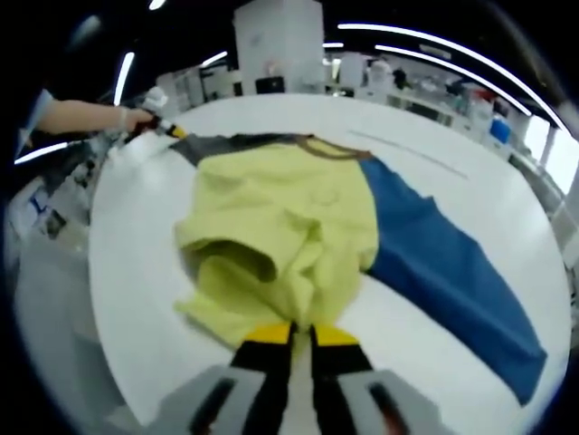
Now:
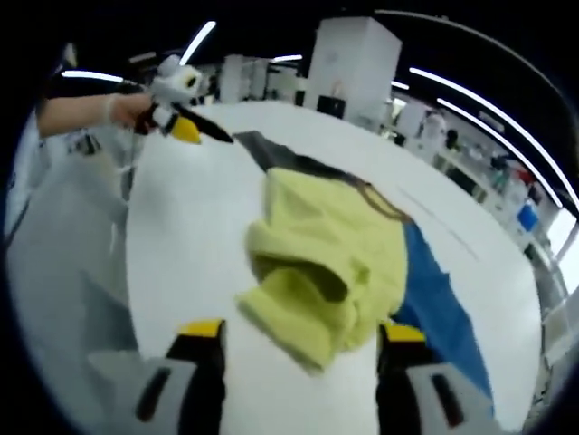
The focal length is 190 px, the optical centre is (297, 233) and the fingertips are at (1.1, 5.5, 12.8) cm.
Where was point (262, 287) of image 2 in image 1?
[198, 286]
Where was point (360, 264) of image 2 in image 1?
[305, 220]
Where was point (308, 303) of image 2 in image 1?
[248, 288]
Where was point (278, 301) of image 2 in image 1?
[215, 297]
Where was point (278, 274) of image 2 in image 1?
[206, 266]
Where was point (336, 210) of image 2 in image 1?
[269, 173]
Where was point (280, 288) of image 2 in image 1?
[214, 281]
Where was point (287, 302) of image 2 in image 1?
[226, 294]
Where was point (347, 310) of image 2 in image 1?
[293, 285]
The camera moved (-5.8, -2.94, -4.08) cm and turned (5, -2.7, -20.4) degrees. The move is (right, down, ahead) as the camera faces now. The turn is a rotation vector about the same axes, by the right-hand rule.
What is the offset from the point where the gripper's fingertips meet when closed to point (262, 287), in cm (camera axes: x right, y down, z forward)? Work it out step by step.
Same point in image 1: (198, 286)
Lens distortion: too large to triangulate
Depth by eye ≈ 18.7 cm
Right of the camera ≈ -3.6 cm
Down from the camera ≈ 5.5 cm
From the fingertips = (right, down, depth) − fingertips = (-3.6, 5.5, 18.7) − (1.1, 5.5, 12.8) = (-4.7, 0.0, 5.9) cm
If I closed now, would that point be between the fingertips? no
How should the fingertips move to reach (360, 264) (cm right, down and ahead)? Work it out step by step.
Same point in image 1: (305, 220)
Lens distortion: small
Corrected for the turn = (305, 220) rotated by (-5, 2.7, 20.4) degrees = (315, 241)
Disparity in x = 315 − 360 = -45 px
Pixels from centre = 315 − 297 = 18 px
Depth = (focal length × move right − pixels from centre × move ahead) / disparity = (190 × (-5.8) − 18 × (-4.08)) / (-45) = (-1102 − (-73.44)) / (-45) = -1028.56 / (-45) = 22.9 cm
Right of the camera ≈ 7.9 cm
Down from the camera ≈ 3.9 cm
From the fingertips = (right, down, depth) − fingertips = (7.9, 3.9, 22.9) − (1.1, 5.5, 12.8) = (6.8, -1.6, 10.1) cm
If I closed now, would that point be between the fingertips? no
